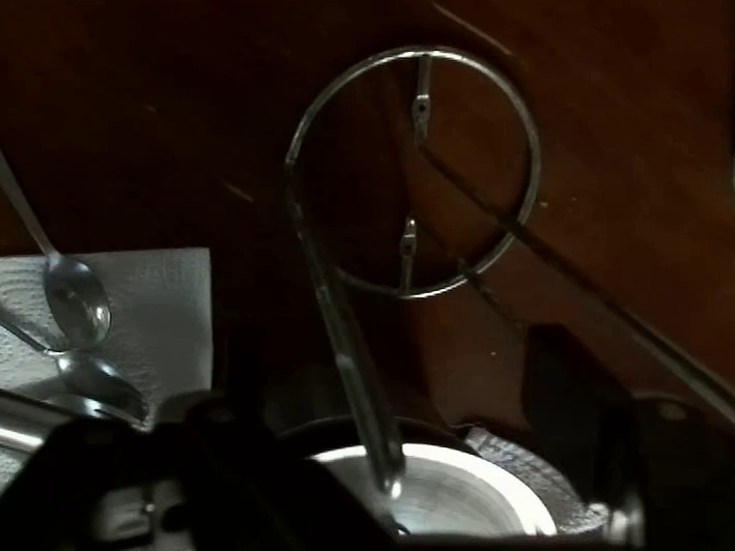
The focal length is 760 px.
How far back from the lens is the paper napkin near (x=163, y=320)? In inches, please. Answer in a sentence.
The paper napkin near (x=163, y=320) lies at roughly 15.2 inches from the camera.
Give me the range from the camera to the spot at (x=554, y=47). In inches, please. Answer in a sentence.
The camera sees the spot at (x=554, y=47) at a depth of 15.0 inches.
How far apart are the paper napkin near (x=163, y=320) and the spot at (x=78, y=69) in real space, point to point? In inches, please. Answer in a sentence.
In the real scene, the paper napkin near (x=163, y=320) and the spot at (x=78, y=69) are separated by 5.2 inches, point to point.
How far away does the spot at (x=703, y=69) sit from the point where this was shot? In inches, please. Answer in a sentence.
Judging by eye, the spot at (x=703, y=69) is 15.9 inches from the camera.
